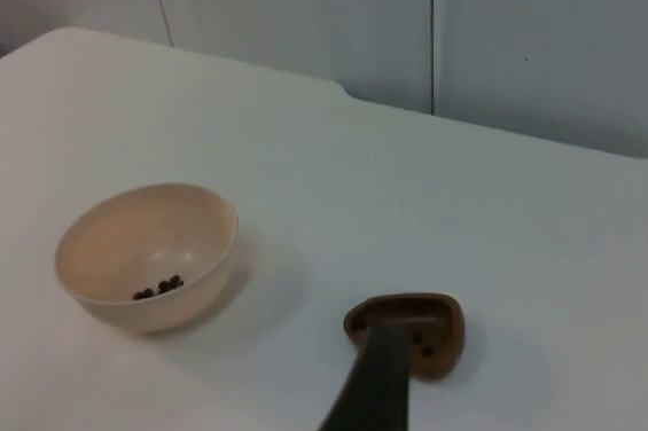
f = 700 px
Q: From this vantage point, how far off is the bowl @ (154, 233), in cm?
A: That's 63.6 centimeters.
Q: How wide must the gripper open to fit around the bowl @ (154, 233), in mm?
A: Something like 141 millimeters.
